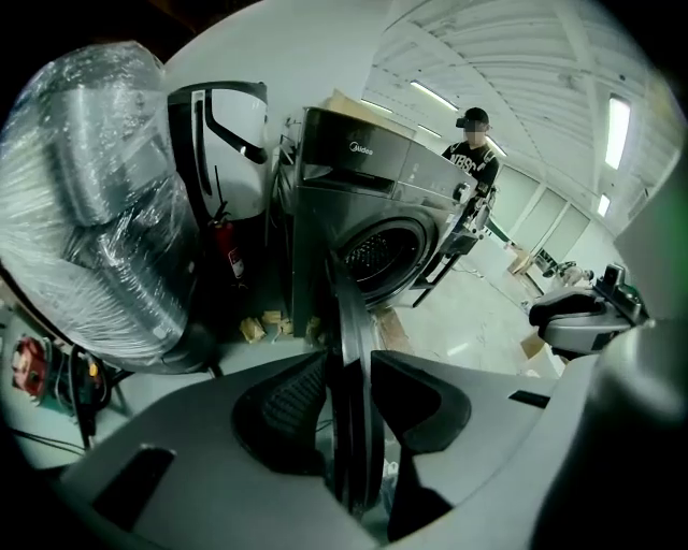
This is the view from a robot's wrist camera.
<question>Camera distance of the surface at [386, 247]? Tell me briefly.</question>
<answer>Looks like 27.5 inches.</answer>
<question>What's the distance to the surface at [483, 170] from the camera position? Tell me briefly.</question>
<answer>That's 31.6 inches.</answer>
<question>Quick one: the surface at [346, 142] or the surface at [248, 211], which is farther out from the camera? Tell me briefly.</question>
<answer>That's the surface at [248, 211].</answer>
<question>Estimate the distance from the camera to the surface at [367, 138]. Tell me briefly.</question>
<answer>Close to 9.1 inches.</answer>
<question>Distance of the surface at [430, 308] from the lens? Tell me briefly.</question>
<answer>58.5 inches.</answer>
<question>Report the depth value at the surface at [452, 240]. Tell me briefly.</question>
<answer>Roughly 32.6 inches.</answer>
<question>Any idea how far the surface at [483, 170] is from the surface at [346, 142]? Tell me briefly.</question>
<answer>approx 47.7 inches</answer>
